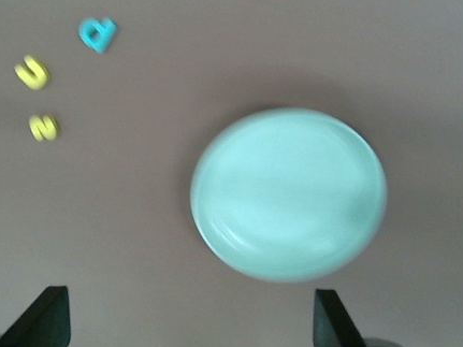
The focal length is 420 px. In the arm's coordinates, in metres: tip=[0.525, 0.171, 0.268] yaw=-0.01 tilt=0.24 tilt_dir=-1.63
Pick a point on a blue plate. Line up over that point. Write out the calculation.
Blue plate: pixel (290, 188)
Where the gripper would land: (212, 109)
Offset right in the picture: about 0.082 m
Offset up in the picture: about -0.087 m
Picture right, in the arm's axes = (cos(yaw), sin(yaw)) = (cos(-0.01), sin(-0.01)) = (1.000, -0.010)
Picture up, in the arm's axes = (-sin(yaw), cos(yaw)) = (0.010, 1.000)
Move = offset right * picture right + offset up * picture up = 0.082 * (1.000, -0.010) + (-0.087) * (0.010, 1.000) = (0.081, -0.088) m
Goal = tip + move = (0.525, 0.171) + (0.081, -0.088) = (0.606, 0.083) m
Length of the move = sqrt(0.081^2 + (-0.088)^2) = 0.120 m
Lined up already (within 0.02 m)? 0.120 >= 0.02, so no
